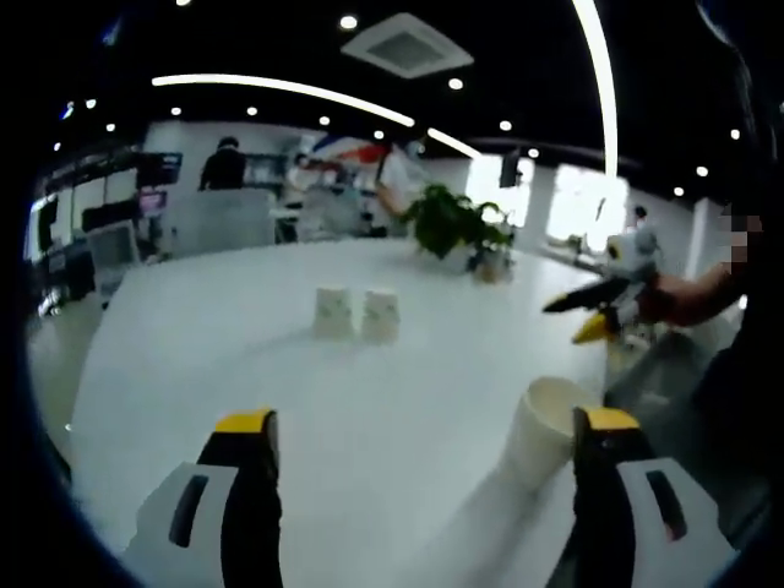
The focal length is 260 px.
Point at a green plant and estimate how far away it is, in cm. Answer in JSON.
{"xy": [447, 221], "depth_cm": 78.7}
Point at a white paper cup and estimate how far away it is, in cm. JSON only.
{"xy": [537, 450], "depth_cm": 15.9}
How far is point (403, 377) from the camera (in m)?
0.341
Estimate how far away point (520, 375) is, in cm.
37.8
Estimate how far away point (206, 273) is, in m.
0.578
